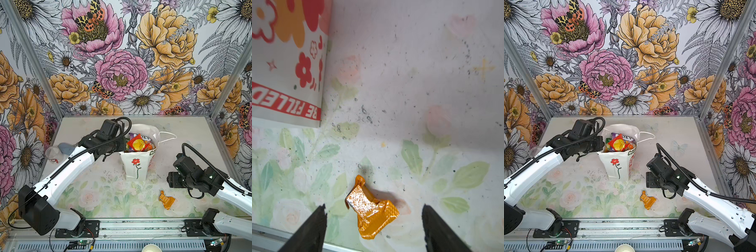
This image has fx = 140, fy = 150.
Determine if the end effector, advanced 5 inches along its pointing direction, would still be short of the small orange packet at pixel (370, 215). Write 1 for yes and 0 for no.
0
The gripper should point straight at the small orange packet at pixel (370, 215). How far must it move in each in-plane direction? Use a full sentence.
Depth aside, aligning with the small orange packet at pixel (370, 215) needs a move of 0.1 inches to the left and 4.5 inches down.
